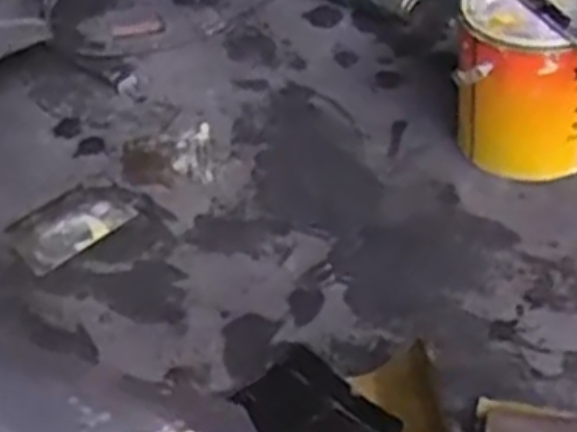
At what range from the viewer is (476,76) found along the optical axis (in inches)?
40.22

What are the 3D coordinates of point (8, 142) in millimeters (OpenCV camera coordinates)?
(-325, -85, 1214)

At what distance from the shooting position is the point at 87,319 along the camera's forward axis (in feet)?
3.25

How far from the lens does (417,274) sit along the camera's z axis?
0.99m

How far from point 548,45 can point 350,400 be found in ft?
1.28

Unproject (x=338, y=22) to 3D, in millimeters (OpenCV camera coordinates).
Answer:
(66, -253, 1334)

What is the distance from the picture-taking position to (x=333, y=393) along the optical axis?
88.1 cm

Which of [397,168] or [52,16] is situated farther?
[52,16]

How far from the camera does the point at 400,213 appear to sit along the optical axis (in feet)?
3.46

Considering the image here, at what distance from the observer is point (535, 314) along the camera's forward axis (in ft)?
3.04

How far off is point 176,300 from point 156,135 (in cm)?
27.2

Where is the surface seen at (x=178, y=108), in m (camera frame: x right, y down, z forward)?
(-0.131, -0.129, 1.237)

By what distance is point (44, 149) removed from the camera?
1.21 metres

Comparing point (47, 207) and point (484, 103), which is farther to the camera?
point (47, 207)

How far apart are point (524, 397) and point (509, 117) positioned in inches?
12.18

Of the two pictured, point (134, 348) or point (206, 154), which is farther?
point (206, 154)

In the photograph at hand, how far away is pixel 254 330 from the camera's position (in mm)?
966

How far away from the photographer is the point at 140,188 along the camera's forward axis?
1.14m

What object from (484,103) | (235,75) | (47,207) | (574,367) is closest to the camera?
(574,367)

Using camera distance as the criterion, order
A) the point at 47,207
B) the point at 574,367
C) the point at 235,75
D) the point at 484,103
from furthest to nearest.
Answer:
the point at 235,75, the point at 47,207, the point at 484,103, the point at 574,367

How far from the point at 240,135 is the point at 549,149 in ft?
1.17

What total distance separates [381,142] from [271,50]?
0.823 feet

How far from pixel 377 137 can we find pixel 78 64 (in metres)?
0.41
